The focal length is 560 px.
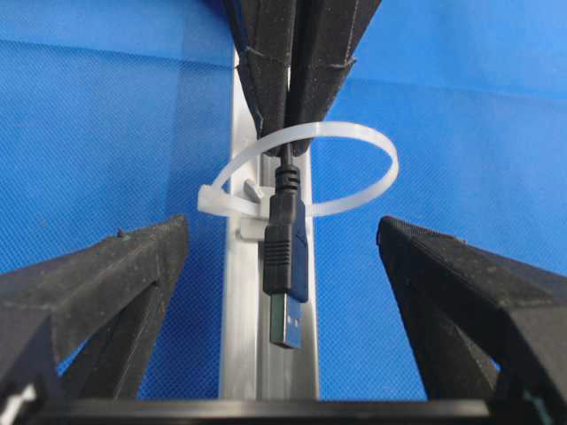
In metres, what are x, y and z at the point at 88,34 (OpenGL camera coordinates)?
(-0.084, 0.079, -0.255)

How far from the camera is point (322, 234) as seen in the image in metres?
0.224

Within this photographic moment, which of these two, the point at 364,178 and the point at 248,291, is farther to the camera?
the point at 364,178

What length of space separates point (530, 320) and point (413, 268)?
0.155 feet

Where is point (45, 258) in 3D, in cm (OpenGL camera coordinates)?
(-8.2, -1.8, -20.3)

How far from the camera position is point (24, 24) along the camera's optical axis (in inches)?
9.95

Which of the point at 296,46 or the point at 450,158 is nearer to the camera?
the point at 296,46

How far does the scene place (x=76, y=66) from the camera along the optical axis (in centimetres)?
24.6

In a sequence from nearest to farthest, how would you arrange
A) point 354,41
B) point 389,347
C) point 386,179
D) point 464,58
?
1. point 354,41
2. point 386,179
3. point 389,347
4. point 464,58

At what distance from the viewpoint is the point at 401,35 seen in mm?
285

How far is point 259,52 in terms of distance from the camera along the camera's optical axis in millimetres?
145

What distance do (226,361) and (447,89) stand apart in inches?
6.91

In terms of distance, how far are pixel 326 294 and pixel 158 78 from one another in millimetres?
121

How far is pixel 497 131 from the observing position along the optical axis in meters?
0.263

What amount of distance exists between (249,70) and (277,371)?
3.51 inches

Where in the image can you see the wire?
[285, 233]

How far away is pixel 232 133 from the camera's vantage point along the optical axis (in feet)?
0.716

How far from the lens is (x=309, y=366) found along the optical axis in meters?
0.173
